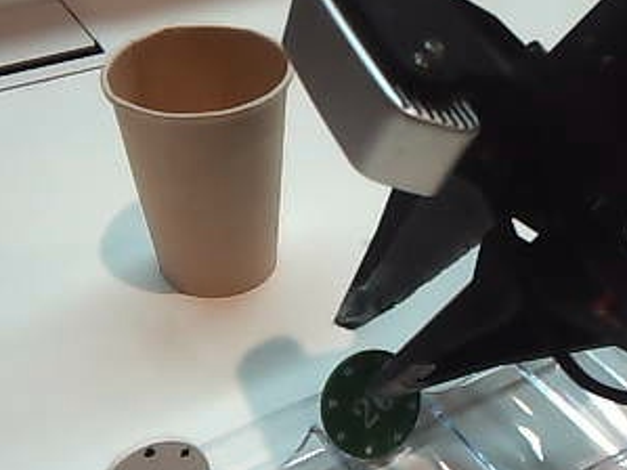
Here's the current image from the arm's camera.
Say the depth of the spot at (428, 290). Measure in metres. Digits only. 0.407
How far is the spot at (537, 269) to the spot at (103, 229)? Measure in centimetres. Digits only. 24.6
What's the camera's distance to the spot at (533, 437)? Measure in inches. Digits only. 13.3
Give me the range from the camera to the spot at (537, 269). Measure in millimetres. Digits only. 261
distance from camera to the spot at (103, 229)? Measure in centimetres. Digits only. 44.8
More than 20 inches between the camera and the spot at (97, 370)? No.
